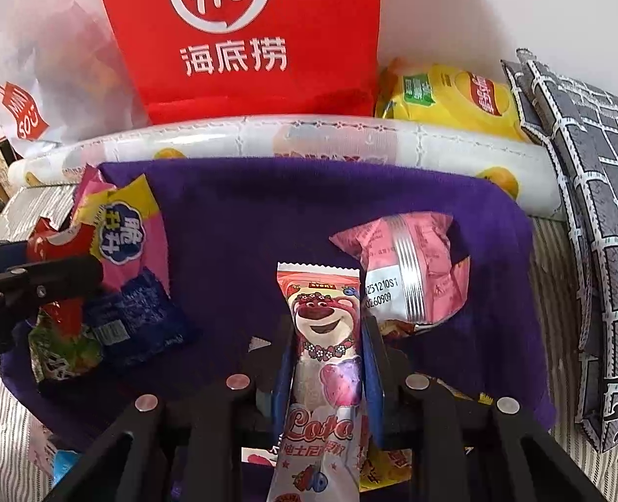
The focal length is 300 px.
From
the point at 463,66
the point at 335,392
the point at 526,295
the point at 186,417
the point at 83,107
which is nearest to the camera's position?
the point at 186,417

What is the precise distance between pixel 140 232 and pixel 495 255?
21.6 cm

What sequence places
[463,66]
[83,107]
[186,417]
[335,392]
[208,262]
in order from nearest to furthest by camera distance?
1. [186,417]
2. [335,392]
3. [208,262]
4. [83,107]
5. [463,66]

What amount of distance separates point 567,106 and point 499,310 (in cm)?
15.5

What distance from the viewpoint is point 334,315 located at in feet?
0.369

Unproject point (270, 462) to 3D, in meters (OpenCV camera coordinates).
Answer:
(-0.019, 0.097, 0.114)

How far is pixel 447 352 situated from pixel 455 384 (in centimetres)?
1.9

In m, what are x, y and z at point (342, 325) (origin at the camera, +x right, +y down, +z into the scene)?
(0.012, 0.027, 0.108)

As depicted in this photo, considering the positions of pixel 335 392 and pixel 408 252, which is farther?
pixel 408 252

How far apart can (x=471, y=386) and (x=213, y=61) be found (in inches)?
11.22

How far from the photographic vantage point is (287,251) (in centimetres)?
19.2

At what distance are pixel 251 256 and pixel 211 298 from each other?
37 mm

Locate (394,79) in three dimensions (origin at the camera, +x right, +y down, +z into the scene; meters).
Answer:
(0.076, -0.155, 0.234)

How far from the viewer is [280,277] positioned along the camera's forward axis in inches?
5.17

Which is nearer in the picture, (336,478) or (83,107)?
(336,478)

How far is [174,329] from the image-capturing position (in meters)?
0.155

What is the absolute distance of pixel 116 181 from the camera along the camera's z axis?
21.7 cm

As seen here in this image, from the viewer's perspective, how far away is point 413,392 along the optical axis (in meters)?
0.073

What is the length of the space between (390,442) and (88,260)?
0.471ft

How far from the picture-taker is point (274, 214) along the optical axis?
207 mm

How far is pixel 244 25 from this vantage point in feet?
0.556

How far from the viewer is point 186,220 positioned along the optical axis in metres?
0.211

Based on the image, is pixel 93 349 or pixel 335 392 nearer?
pixel 335 392
